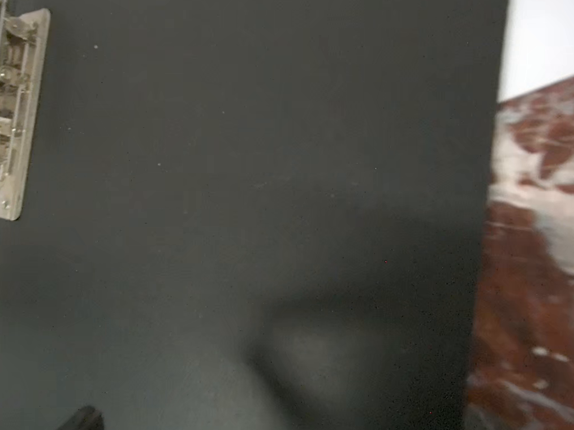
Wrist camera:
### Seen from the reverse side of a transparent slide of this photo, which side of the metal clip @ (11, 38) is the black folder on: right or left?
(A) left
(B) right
A

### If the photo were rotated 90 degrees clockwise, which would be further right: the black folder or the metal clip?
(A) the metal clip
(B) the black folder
A

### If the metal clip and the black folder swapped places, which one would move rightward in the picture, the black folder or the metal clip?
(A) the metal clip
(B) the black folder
A

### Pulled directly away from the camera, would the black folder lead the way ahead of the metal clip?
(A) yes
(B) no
B

